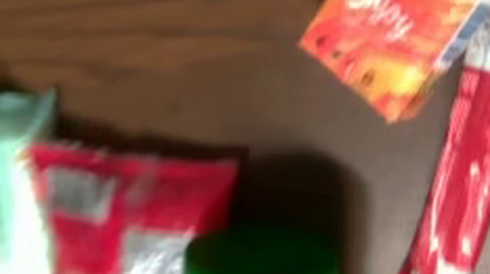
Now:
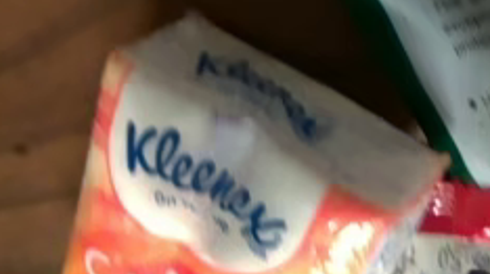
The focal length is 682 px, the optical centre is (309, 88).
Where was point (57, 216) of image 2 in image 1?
[304, 1]
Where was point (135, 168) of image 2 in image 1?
out of view
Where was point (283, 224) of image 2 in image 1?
out of view
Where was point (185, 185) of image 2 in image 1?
out of view
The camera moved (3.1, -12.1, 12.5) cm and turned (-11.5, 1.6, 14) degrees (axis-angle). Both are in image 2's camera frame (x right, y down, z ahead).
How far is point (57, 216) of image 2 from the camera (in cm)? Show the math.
Match in image 1: (304, 1)
Lens distortion: small
With the camera's turn undone = (304, 1) rotated by (11.5, -1.6, -14) degrees = (245, -136)
Parallax in y = -136 - 216 = -352 px
Pixels from centre = -136 - 88 = -224 px
Depth = (focal length · move down - pixels from centre · move ahead) / parallax = (682 · (-12.1) - (-224) · 12.5) / (-352) = (-8252.2 - (-2800)) / (-352) = -5452.2 / (-352) = 15.5 cm
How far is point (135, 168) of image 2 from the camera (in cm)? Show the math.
Match in image 1: out of view, so can't triangulate
Estimated depth ≈ 10.4 cm
